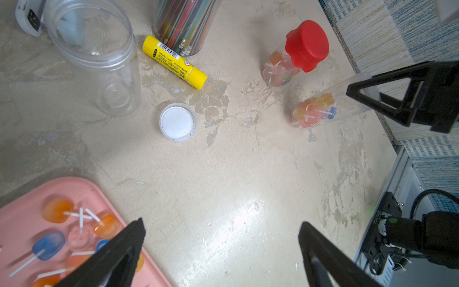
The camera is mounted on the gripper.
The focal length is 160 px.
Query: If a tool sits on the left side of the white lid seen at (177, 122) in the camera's view and pushes it sideways, will the white lid seen at (177, 122) move away from the gripper?
Result: No.
Query: If the photo were a map with north at the top, would the yellow glue stick seen at (174, 61) be north of the white lid seen at (177, 122)?
Result: Yes.
Query: From the camera's view, which way would the white lid seen at (177, 122) have to be slid to move it toward the gripper, left or right?
Result: Right.
